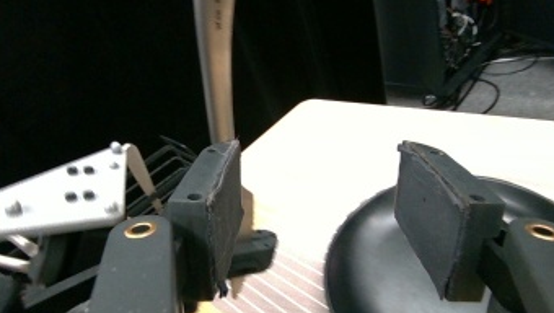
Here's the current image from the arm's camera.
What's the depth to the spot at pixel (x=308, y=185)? 47.4 centimetres
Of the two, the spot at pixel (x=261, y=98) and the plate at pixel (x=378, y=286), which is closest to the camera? the plate at pixel (x=378, y=286)
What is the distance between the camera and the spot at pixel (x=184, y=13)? 117.1 centimetres
